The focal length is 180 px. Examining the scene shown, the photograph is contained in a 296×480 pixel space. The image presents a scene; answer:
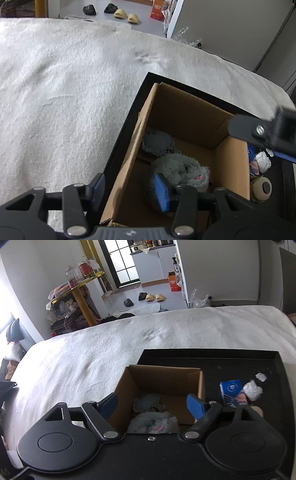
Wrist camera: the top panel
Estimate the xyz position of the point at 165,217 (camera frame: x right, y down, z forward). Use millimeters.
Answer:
(26, 134, 225)

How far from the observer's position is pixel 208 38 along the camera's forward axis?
140.5cm

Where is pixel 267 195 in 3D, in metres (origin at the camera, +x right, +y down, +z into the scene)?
(0.231, 0.135, 0.271)

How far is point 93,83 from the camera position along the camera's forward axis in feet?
1.226

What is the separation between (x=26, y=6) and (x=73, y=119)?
130.0cm

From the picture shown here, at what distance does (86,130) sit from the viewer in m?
0.291

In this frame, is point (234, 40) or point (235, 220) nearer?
point (235, 220)

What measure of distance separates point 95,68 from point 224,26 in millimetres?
1358

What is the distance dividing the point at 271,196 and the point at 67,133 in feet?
1.378

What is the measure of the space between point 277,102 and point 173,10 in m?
1.324

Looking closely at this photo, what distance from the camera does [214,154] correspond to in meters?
0.310

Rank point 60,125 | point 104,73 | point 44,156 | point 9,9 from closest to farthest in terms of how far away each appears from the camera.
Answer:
point 44,156 < point 60,125 < point 104,73 < point 9,9

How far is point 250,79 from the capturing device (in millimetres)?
578

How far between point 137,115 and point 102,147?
0.279 ft

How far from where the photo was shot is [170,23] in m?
1.508

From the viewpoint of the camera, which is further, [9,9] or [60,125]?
[9,9]

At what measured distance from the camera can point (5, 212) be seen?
0.174 feet

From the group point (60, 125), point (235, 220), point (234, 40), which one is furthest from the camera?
point (234, 40)

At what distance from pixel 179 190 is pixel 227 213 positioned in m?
0.034

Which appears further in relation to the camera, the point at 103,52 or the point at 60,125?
the point at 103,52

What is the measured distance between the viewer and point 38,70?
1.191 feet

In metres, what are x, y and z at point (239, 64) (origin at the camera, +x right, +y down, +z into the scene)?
(0.894, -0.548, 1.558)

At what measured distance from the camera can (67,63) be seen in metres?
0.402
